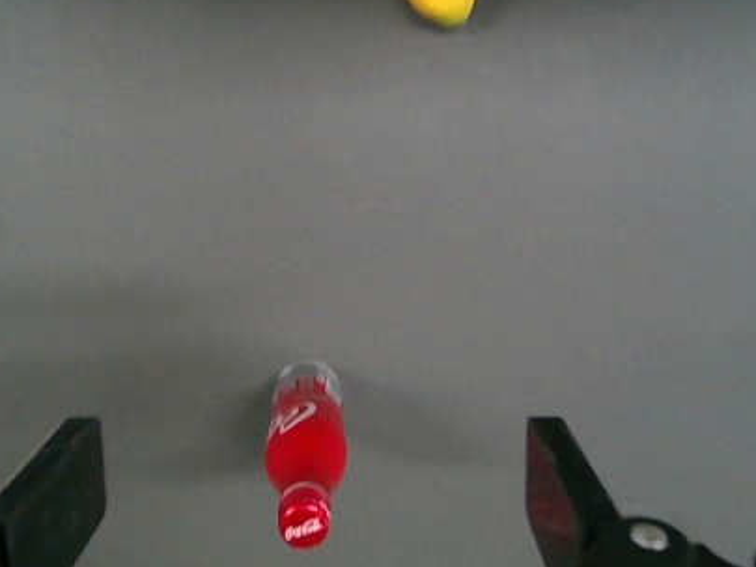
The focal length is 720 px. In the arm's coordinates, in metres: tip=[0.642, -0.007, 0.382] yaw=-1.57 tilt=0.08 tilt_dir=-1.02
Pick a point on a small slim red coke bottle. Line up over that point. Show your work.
Small slim red coke bottle: pixel (303, 444)
Where the gripper would land: (307, 209)
Offset right in the image ~ -0.006 m
Offset up in the image ~ -0.127 m
Image right, in the arm's axes = (cos(yaw), sin(yaw)) = (cos(-1.57), sin(-1.57)) = (0.001, -1.000)
Image up, in the arm's axes = (-sin(yaw), cos(yaw)) = (1.000, 0.001)
Move = offset right * image right + offset up * image up = -0.006 * (0.001, -1.000) + (-0.127) * (1.000, 0.001) = (-0.127, 0.006) m
Goal = tip + move = (0.642, -0.007) + (-0.127, 0.006) = (0.515, -0.001) m
Distance to move = sqrt((-0.127)**2 + 0.006**2) = 0.127 m
Lined up already (within 0.02 m)? 0.127 >= 0.02, so no
